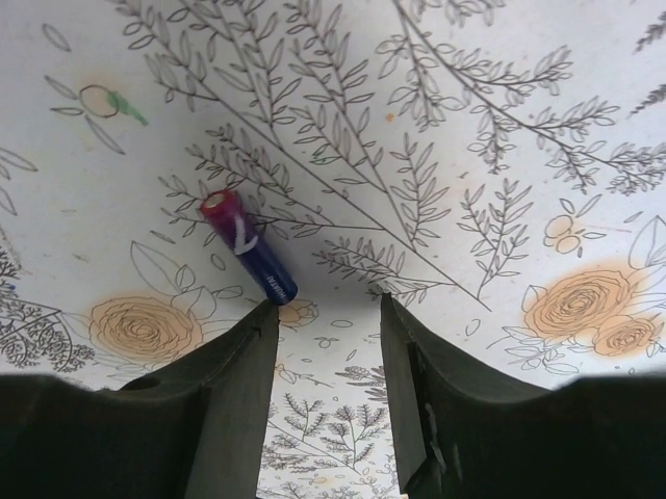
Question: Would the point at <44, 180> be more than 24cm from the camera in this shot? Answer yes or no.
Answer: No.

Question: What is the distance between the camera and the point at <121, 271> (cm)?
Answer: 13.4cm.

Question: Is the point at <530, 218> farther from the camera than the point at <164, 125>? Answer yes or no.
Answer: Yes.

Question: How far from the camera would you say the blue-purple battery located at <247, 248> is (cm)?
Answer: 12.4cm.

